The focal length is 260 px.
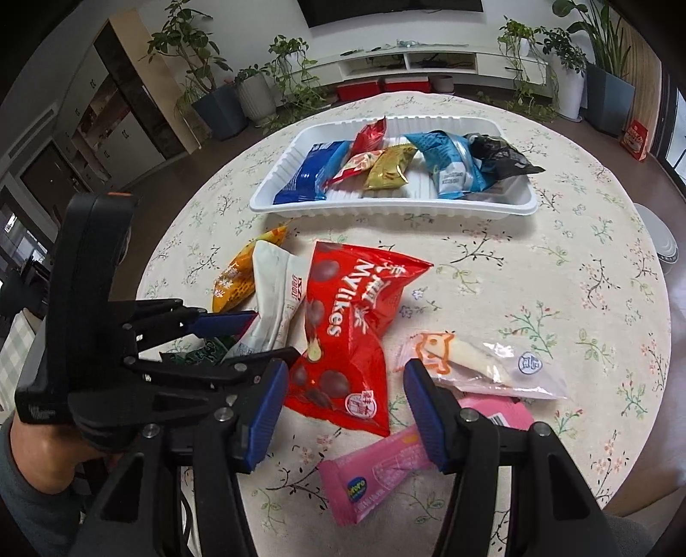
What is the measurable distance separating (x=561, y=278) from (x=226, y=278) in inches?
10.78

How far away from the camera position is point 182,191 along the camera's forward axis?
168.4cm

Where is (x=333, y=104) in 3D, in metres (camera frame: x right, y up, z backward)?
(-0.073, 1.504, -1.658)

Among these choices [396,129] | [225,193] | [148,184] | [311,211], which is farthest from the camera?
[148,184]

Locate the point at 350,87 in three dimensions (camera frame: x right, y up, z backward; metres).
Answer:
(0.053, 1.607, -1.543)

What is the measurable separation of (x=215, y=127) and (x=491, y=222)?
2610 millimetres

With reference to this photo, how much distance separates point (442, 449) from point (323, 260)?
11.5cm

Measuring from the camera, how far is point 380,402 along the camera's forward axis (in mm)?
132

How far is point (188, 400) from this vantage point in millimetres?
97

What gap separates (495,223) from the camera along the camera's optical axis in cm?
19.4

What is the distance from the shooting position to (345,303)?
132 millimetres

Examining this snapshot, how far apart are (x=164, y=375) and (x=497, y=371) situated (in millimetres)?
171

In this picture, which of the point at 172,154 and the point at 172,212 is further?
the point at 172,154

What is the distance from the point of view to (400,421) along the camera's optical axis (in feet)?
0.459

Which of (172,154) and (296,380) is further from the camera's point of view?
(172,154)

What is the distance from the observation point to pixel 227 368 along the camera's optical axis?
12.6 cm

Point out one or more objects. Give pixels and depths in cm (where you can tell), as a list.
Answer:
- floral cloth (558,278): 15.2 cm
- pink bar (386,466): 10.2 cm
- white bag (274,290): 17.4 cm
- white tray (386,209)

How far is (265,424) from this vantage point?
0.257 ft
